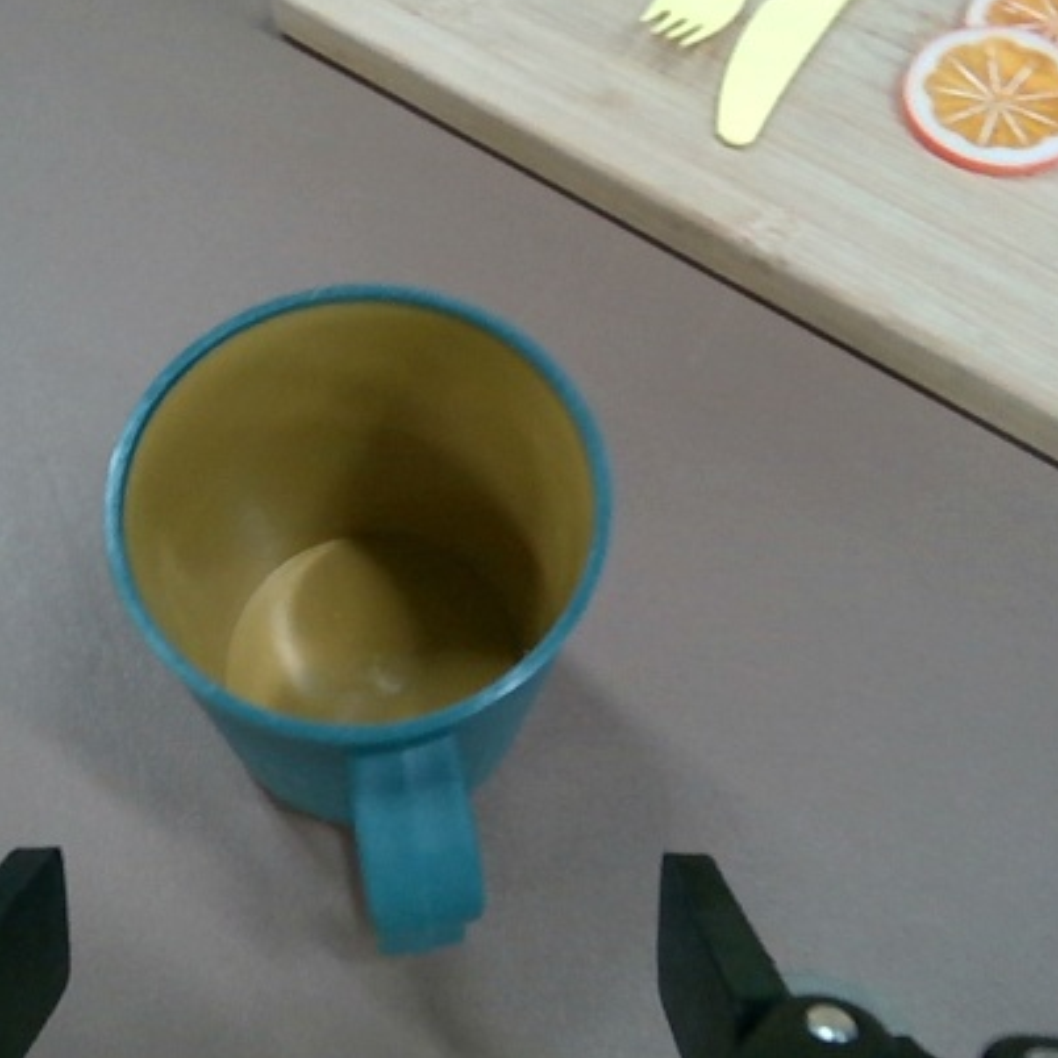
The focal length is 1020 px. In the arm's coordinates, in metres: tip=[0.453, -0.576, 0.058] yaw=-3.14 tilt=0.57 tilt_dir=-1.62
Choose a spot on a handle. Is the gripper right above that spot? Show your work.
Handle: pixel (414, 830)
Where the gripper would land: (362, 913)
Gap right in the picture ≈ 0.008 m
Gap up in the picture ≈ 0.009 m
Picture right, in the arm's axes = (cos(yaw), sin(yaw)) = (cos(-3.14), sin(-3.14)) = (-1.000, -0.002)
Picture up, in the arm's axes = (-sin(yaw), cos(yaw)) = (0.002, -1.000)
Move = gap right × picture right + gap up × picture up = 0.008 × (-1.000, -0.002) + 0.009 × (0.002, -1.000) = (-0.008, -0.009) m
Goal = tip + move = (0.453, -0.576) + (-0.008, -0.009) = (0.445, -0.585) m
Length of the move = √((-0.008)² + (-0.009)²) = 0.012 m
Lined up (within 0.02 m)? 0.012 < 0.02, so yes
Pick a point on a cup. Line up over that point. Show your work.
Cup: pixel (356, 514)
Where the gripper would land: (362, 913)
Gap right in the picture ≈ -0.005 m
Gap up in the picture ≈ 0.099 m
Picture right, in the arm's axes = (cos(yaw), sin(yaw)) = (cos(-3.14), sin(-3.14)) = (-1.000, -0.002)
Picture up, in the arm's axes = (-sin(yaw), cos(yaw)) = (0.002, -1.000)
Move = gap right × picture right + gap up × picture up = -0.005 × (-1.000, -0.002) + 0.099 × (0.002, -1.000) = (0.005, -0.099) m
Goal = tip + move = (0.453, -0.576) + (0.005, -0.099) = (0.458, -0.675) m
Length of the move = √(0.005² + (-0.099)²) = 0.099 m
Lined up before the move (within 0.02 m)? 0.099 ≥ 0.02, so no
